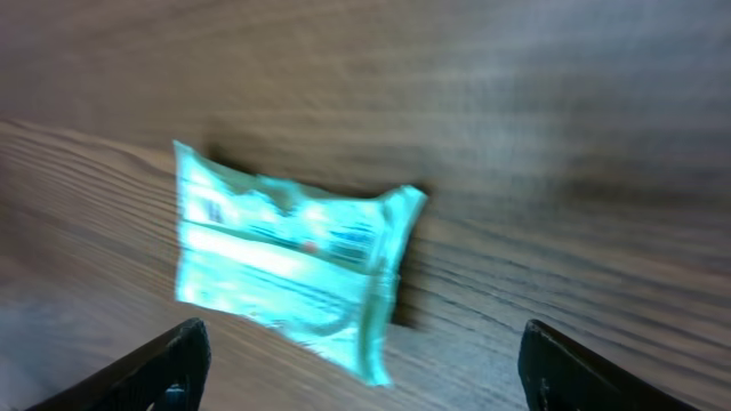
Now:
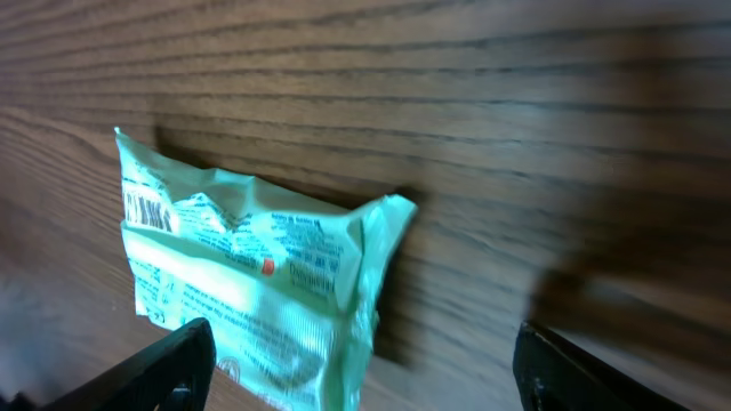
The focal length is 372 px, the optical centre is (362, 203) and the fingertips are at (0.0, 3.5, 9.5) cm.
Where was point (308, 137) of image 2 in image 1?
[339, 149]
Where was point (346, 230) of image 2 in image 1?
[376, 210]
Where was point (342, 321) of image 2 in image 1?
[372, 281]
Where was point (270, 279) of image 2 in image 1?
[313, 254]
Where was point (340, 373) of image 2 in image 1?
[365, 321]
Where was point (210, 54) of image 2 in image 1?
[261, 89]
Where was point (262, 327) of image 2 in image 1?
[307, 289]
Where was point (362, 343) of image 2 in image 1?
[386, 298]
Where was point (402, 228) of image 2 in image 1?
[416, 212]
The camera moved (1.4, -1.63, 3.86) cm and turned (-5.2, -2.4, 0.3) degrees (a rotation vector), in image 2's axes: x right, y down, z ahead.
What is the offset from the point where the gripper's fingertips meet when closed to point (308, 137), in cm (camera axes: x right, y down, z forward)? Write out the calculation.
Match in image 1: (339, 149)
Lens distortion: small
Without the rotation = (339, 149) rotated by (5.2, 2.4, -0.3) degrees = (354, 114)
Shift in x = 354 - 308 = 46 px
Pixels from centre = 354 - 362 = -8 px
Depth = (focal length · move right - pixels from centre · move ahead) / shift = (372 · 1.4 - (-8) · 3.86) / 46 = (520.8 - (-30.88)) / 46 = 551.68 / 46 = 12.0 cm
Right of the camera = (x - centre x) · depth / focal length = (308 - 362) · 12.0 / 372 = -1.7 cm
Down from the camera = (y - centre y) · depth / focal length = (137 - 203) · 12.0 / 372 = -2.1 cm
From the fingertips = (right, down, depth) - fingertips = (-1.7, -2.1, 12.0) - (0.0, 3.5, 9.5) = (-1.7, -5.6, 2.5) cm
Is that point where the fingertips would close? no
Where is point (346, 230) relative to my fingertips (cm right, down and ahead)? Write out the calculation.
Match in image 1: (376, 210)
Lens distortion: small
Without the rotation = (376, 210) rotated by (5.2, 2.4, -0.3) degrees = (392, 176)
Shift in y = 176 - 230 = -54 px
Pixels from centre = 176 - 203 = -27 px
Depth = (focal length · move down - pixels from centre · move ahead) / shift = (372 · (-1.63) - (-27) · 3.86) / (-54) = (-606.36 - (-104.22)) / (-54) = -502.14 / (-54) = 9.3 cm
Right of the camera = (x - centre x) · depth / focal length = (346 - 362) · 9.3 / 372 = -0.4 cm
Down from the camera = (y - centre y) · depth / focal length = (230 - 203) · 9.3 / 372 = 0.7 cm
From the fingertips = (right, down, depth) - fingertips = (-0.4, 0.7, 9.3) - (0.0, 3.5, 9.5) = (-0.4, -2.8, -0.2) cm
Is that point where the fingertips would close? no
